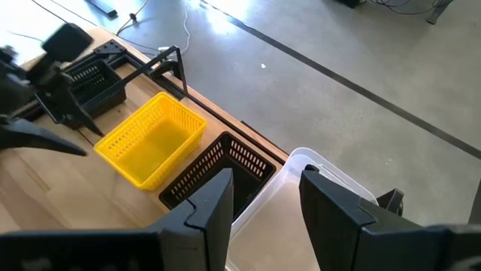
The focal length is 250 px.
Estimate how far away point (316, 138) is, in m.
1.56
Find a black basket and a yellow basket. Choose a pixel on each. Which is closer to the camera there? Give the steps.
Black basket: pixel (94, 77), depth ≈ 59.4 cm
Yellow basket: pixel (144, 147), depth ≈ 49.3 cm
Compare the depths: 49.3 < 59.4
Answer: yellow basket
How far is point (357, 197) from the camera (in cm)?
7.7
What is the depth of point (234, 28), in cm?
213.2
